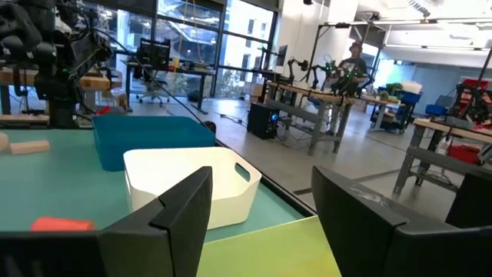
What would it take, sideways and vertically, for the arm to point at the red block located at (47, 223)?
left 24.5 centimetres, down 14.4 centimetres

Determine the axial distance between the fingertips and the red block located at (47, 223).
around 14.2 centimetres

